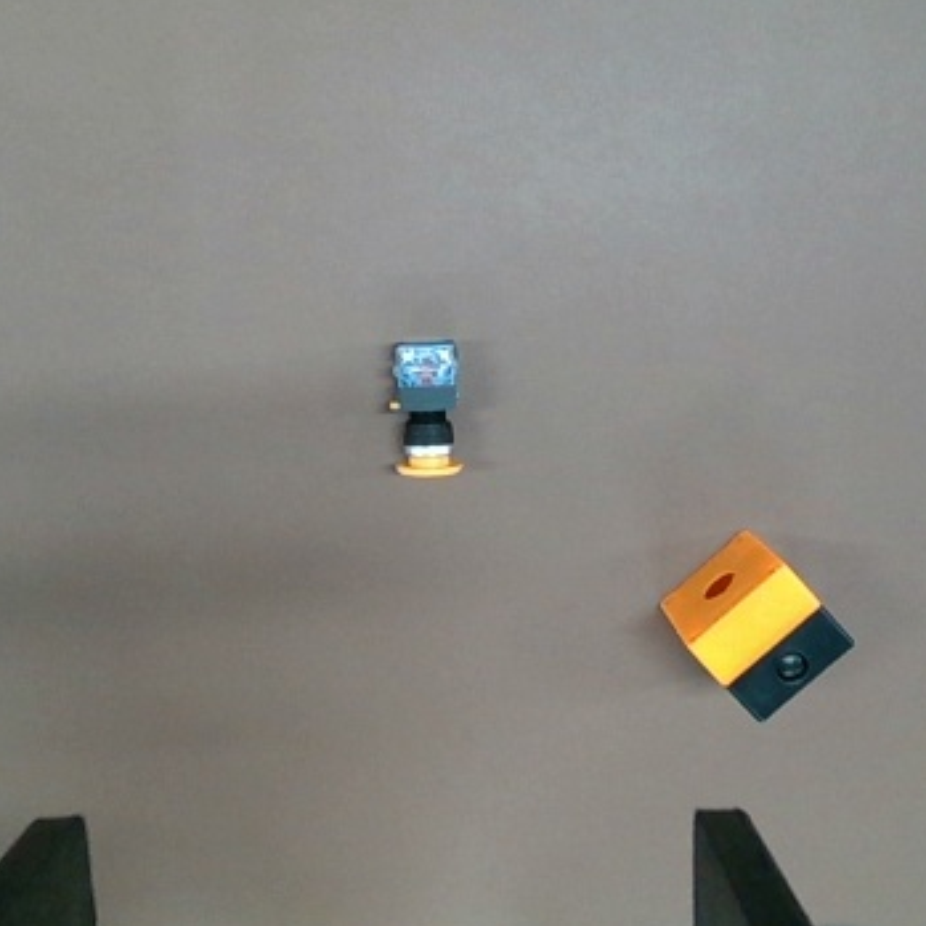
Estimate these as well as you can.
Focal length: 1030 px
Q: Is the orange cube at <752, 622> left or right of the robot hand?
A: right
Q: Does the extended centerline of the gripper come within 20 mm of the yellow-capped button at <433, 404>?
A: nope
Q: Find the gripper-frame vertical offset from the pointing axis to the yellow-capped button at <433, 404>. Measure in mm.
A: up by 41 mm
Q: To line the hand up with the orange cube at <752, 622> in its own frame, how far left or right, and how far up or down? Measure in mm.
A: right by 176 mm; down by 77 mm
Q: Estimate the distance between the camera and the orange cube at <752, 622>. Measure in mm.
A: 566 mm
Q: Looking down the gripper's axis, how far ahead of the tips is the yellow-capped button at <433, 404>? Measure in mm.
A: 426 mm
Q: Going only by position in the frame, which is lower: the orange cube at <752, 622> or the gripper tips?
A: the gripper tips
